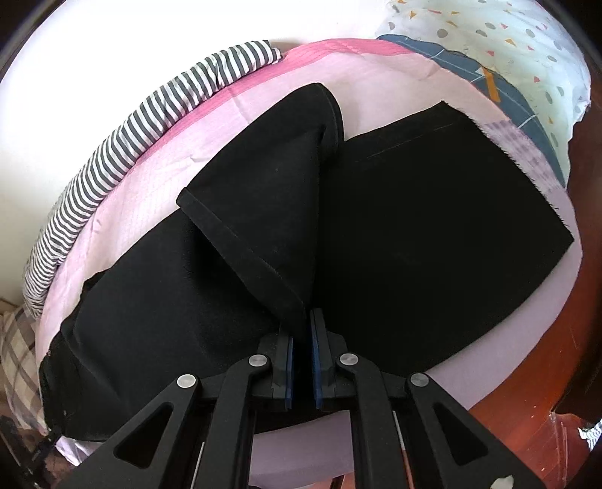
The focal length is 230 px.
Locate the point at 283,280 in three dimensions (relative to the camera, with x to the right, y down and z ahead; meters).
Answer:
(-0.008, 0.013, 0.115)

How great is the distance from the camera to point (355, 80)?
0.241m

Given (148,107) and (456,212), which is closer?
(456,212)

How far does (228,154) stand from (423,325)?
19.7 centimetres

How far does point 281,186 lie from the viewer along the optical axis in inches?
6.12

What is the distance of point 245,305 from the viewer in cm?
14.4

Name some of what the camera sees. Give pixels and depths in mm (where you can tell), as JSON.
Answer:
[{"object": "dotted white pillow", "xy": [508, 41]}, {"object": "pants", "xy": [433, 211], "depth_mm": 139}, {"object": "sheet", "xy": [241, 102], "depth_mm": 297}]

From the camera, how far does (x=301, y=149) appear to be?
0.166 metres

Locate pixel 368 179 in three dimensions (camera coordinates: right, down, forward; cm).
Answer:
(5.2, -5.7, 16.3)

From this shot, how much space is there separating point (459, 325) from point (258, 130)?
8.40 inches

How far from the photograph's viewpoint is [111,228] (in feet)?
0.951

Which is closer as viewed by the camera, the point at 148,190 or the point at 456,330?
the point at 456,330

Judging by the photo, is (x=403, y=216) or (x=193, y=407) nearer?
(x=193, y=407)

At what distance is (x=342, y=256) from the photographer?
146 millimetres

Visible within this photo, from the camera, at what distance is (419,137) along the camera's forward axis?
165 mm

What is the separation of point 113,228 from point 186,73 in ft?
1.019

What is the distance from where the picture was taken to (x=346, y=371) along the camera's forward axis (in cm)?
7.0

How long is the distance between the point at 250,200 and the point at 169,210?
15.0 centimetres
